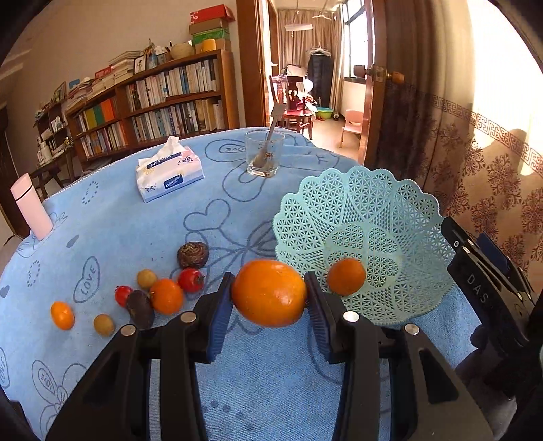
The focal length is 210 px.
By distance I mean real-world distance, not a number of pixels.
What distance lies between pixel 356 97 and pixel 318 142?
1.56 m

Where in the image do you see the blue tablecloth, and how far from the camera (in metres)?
(119, 221), 0.299 metres

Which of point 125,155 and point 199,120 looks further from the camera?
point 125,155

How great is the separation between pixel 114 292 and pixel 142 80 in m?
1.46

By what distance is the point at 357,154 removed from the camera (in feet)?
7.78

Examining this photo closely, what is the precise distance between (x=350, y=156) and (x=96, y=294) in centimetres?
261.6

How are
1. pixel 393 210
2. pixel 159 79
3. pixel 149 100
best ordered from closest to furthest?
1. pixel 393 210
2. pixel 159 79
3. pixel 149 100

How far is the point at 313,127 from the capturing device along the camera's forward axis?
3248 mm

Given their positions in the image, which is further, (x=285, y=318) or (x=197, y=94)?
(x=197, y=94)

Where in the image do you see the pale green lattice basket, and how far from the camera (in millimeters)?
(360, 204), 273 millimeters

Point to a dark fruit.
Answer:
(140, 309)

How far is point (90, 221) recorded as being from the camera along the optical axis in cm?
30.2

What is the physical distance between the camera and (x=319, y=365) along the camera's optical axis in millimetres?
151

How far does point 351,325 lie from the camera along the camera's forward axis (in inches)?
2.70

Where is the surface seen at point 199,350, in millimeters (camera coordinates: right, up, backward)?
(-25, -45, -61)

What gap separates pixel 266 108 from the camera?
1.29 metres

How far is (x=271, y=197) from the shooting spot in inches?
12.86

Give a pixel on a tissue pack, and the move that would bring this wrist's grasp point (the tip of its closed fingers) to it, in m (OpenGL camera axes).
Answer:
(169,173), offset (-0.178, 0.124, -0.205)

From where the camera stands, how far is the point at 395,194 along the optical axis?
0.820 ft

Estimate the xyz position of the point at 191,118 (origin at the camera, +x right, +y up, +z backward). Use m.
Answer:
(-0.504, 0.679, -1.162)

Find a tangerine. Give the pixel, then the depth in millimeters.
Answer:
(166, 295), 179 millimeters

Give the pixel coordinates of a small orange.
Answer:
[62, 315]

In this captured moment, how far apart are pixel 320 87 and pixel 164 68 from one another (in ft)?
12.35
